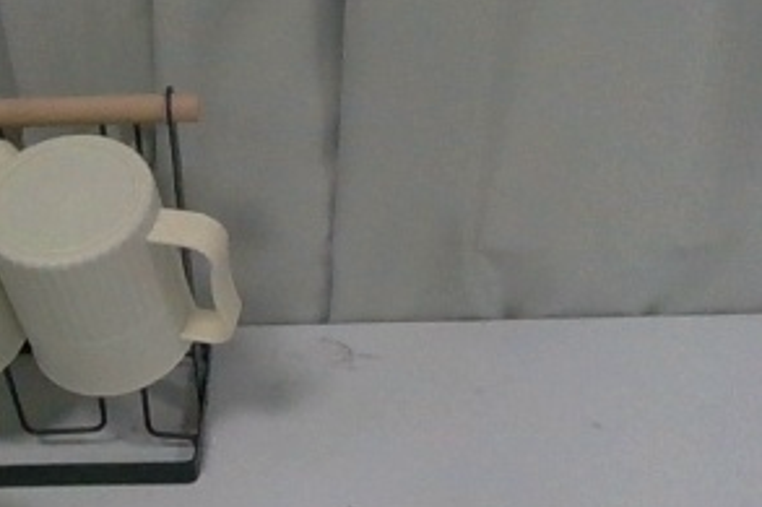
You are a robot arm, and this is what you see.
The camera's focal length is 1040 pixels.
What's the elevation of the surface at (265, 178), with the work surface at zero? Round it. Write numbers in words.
Four inches

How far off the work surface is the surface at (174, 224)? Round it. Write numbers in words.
Six inches

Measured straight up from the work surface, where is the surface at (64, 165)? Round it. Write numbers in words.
Seven inches

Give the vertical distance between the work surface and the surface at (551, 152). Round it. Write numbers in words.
Five inches

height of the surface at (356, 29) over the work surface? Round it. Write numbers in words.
Seven inches

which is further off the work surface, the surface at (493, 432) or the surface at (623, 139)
The surface at (623, 139)

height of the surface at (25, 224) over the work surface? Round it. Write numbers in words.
Six inches

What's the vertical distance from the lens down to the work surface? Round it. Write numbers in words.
Thirteen inches

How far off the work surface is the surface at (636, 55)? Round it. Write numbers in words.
Seven inches

